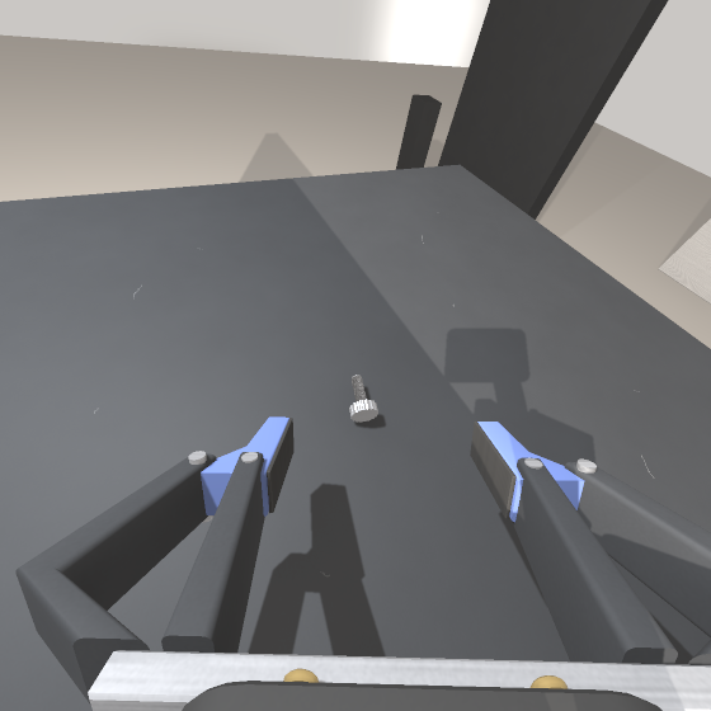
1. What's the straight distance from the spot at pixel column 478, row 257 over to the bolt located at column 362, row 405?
0.198 m
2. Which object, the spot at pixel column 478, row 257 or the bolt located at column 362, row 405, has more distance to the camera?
the spot at pixel column 478, row 257
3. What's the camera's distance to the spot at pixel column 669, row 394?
0.222 m
